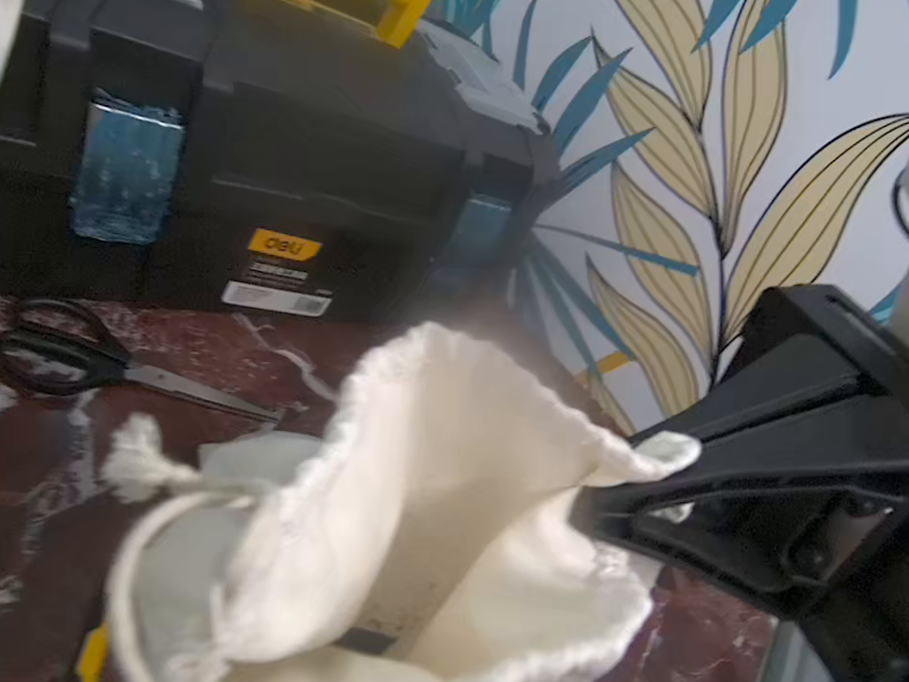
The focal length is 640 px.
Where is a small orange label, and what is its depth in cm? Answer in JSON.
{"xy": [276, 243], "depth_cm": 43.6}
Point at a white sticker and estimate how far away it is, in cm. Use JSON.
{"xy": [239, 295], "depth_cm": 46.3}
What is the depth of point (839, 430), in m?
0.16
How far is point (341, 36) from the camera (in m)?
0.42
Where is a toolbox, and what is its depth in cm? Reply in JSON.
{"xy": [220, 156], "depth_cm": 36.7}
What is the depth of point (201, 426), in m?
0.41
